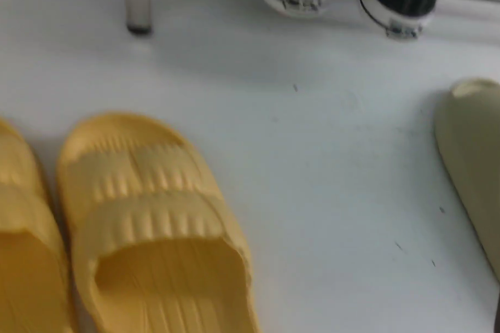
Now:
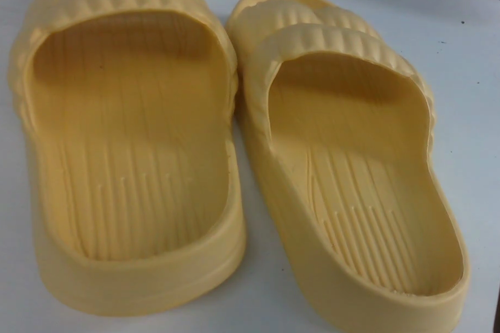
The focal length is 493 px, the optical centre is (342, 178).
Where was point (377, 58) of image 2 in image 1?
[185, 231]
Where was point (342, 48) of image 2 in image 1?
[150, 234]
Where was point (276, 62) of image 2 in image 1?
[93, 261]
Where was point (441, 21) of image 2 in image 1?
[275, 94]
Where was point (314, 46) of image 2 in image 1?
[125, 240]
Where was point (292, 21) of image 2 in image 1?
[109, 191]
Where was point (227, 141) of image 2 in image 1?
[64, 328]
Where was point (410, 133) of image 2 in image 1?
[232, 269]
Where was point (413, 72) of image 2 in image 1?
[222, 230]
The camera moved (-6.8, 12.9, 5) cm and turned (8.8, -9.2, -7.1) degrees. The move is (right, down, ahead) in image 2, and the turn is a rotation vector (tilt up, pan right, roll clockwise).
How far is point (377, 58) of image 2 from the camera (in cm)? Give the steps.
In image 1: (185, 231)
Lens distortion: small
Without the rotation = (185, 231) rotated by (-8.8, 9.2, 7.1) degrees = (256, 291)
Parallax in y = 291 - 58 = 233 px
Pixels from centre = 291 - 178 = 113 px
Depth = (focal length * move down - pixels from centre * move ahead) / parallax = (493 * 12.9 - 113 * 5) / 233 = (6359.7 - 565) / 233 = 5794.7 / 233 = 24.9 cm
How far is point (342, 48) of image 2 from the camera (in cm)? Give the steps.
In image 1: (150, 234)
Lens distortion: small
Without the rotation = (150, 234) rotated by (-8.8, 9.2, 7.1) degrees = (223, 289)
Parallax in y = 289 - 48 = 241 px
Pixels from centre = 289 - 178 = 111 px
Depth = (focal length * move down - pixels from centre * move ahead) / parallax = (493 * 12.9 - 111 * 5) / 241 = (6359.7 - 555) / 241 = 5804.7 / 241 = 24.1 cm
